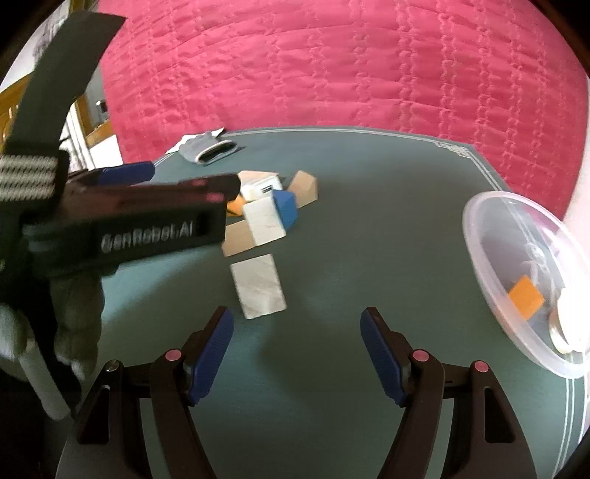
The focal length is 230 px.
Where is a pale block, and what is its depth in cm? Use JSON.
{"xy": [238, 237], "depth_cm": 20.6}
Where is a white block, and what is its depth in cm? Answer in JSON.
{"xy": [257, 282], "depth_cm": 15.8}
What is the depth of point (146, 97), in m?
0.502
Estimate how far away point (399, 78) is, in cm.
35.4
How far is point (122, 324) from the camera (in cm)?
15.7
